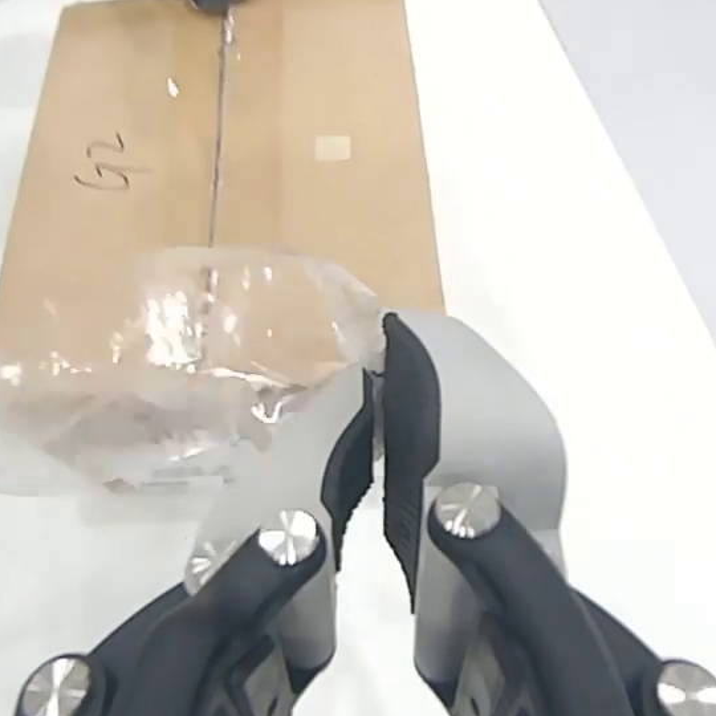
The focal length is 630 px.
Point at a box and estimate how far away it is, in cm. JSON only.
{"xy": [316, 90], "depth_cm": 38.7}
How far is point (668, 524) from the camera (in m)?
0.429
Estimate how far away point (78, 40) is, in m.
0.417
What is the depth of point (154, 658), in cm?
6.9
